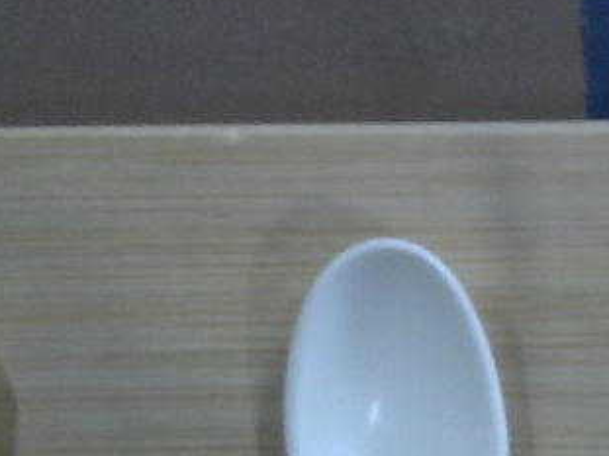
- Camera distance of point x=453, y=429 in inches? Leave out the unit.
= 5.3
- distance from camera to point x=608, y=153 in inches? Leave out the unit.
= 5.4
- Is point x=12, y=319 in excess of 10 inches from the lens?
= No
